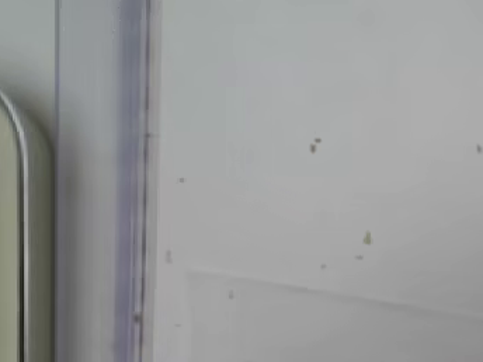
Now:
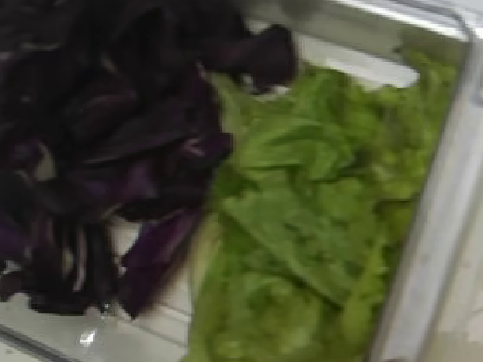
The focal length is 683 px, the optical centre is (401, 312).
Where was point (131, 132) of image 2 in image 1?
out of view
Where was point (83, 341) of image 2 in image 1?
out of view
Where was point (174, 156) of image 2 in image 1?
out of view
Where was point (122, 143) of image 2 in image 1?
out of view
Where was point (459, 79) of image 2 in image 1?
out of view
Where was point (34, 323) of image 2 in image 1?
out of view
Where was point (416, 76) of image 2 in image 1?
out of view
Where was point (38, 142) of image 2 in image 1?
out of view
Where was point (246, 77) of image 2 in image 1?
out of view
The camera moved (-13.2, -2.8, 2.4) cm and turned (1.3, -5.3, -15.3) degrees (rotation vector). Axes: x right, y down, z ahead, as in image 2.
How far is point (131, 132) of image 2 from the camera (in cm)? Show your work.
In image 1: out of view, so can't triangulate
Estimated depth ≈ 23.9 cm
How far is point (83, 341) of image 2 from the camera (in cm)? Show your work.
In image 1: out of view, so can't triangulate
Estimated depth ≈ 26.5 cm
